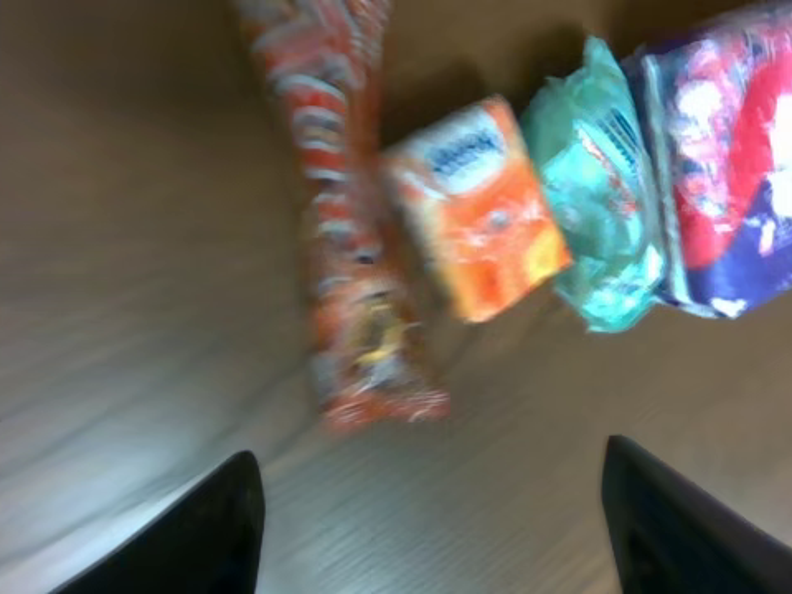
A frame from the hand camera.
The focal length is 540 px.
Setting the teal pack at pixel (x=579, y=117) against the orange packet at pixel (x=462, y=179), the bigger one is the teal pack.
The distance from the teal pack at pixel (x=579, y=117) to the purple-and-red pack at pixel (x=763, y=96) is 8.0 centimetres.
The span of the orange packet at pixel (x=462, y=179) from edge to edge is 5.1 centimetres.
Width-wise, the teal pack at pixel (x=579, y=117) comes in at 4.4 centimetres.
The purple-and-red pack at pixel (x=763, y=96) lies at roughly 21.4 centimetres from the camera.
